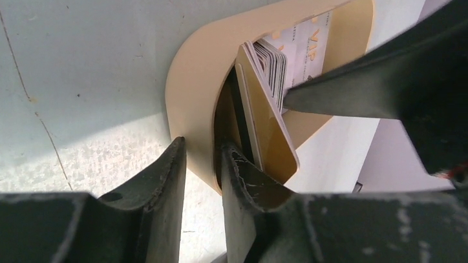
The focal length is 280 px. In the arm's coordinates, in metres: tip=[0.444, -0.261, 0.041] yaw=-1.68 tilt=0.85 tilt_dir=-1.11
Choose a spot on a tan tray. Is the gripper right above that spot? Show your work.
Tan tray: at (199, 112)
Going straight down, the gripper lands at: (170, 123)
Error right in the image ≈ -0.008 m (as if seen from straight overhead; perspective puts the point's pixel right of the landing spot)
Error up in the image ≈ 0.023 m
Image right, in the arm's axes = (cos(yaw), sin(yaw)) = (cos(-1.68), sin(-1.68)) = (-0.109, -0.994)
Image up, in the arm's axes = (-sin(yaw), cos(yaw)) = (0.994, -0.109)
Move = error right * image right + error up * image up = -0.008 * (-0.109, -0.994) + 0.023 * (0.994, -0.109) = (0.024, 0.005) m
New position = tip + move = (0.444, -0.261) + (0.024, 0.005) = (0.468, -0.256) m
Length of the move = sqrt(0.024^2 + 0.005^2) = 0.025 m
Lined up (within 0.02 m)? 0.025 >= 0.02, so no
